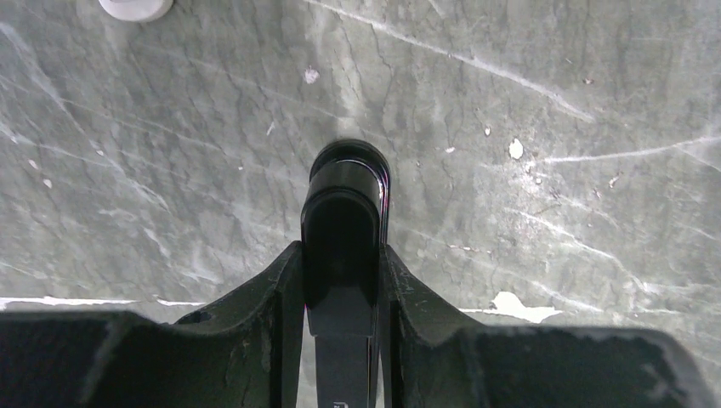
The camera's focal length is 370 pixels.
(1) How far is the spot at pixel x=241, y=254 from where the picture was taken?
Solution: 189 millimetres.
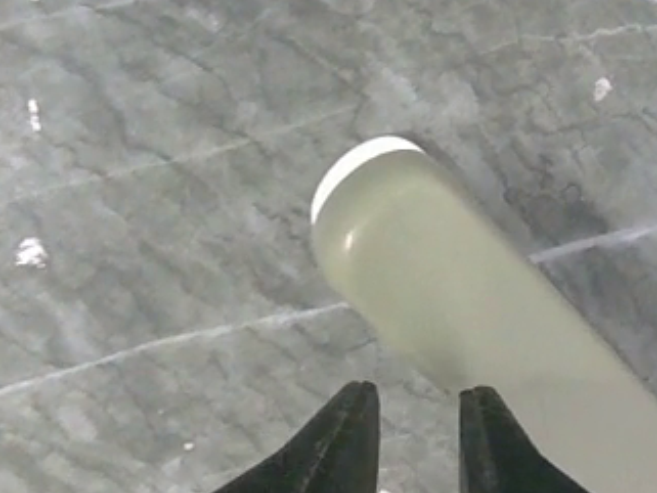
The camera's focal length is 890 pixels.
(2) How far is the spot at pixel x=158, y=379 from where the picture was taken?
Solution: 209 millimetres.
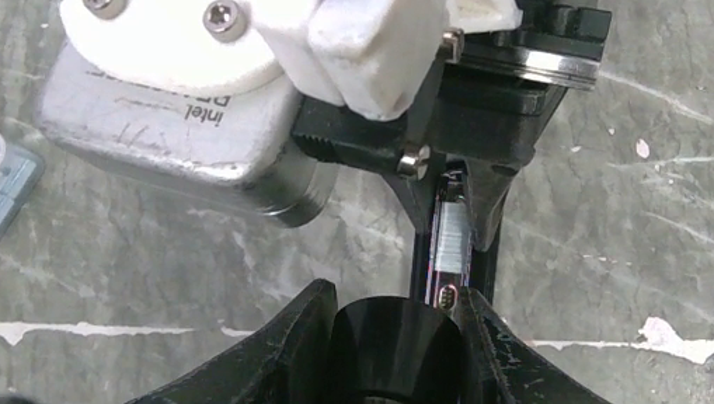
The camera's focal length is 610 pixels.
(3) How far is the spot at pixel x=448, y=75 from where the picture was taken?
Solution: 129 millimetres.
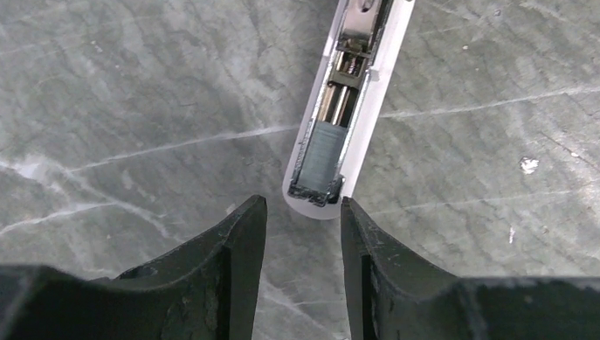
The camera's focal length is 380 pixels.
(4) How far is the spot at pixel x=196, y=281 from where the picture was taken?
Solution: 71 millimetres.
